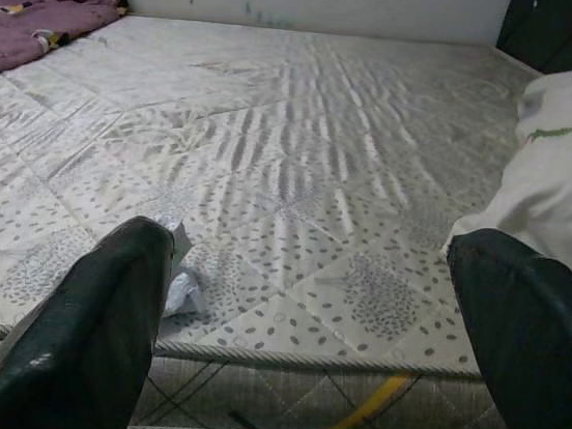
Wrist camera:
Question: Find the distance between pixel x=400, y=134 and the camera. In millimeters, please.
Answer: Approximately 737 millimeters.

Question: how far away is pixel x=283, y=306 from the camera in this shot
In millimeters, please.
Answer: About 366 millimeters from the camera.

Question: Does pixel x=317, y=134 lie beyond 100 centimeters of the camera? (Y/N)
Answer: N

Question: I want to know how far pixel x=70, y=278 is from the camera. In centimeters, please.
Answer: It's roughly 6.8 centimeters from the lens.

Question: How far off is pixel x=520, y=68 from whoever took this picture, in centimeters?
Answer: It's roughly 123.2 centimeters from the lens.

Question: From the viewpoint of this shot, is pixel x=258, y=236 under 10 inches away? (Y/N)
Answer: N

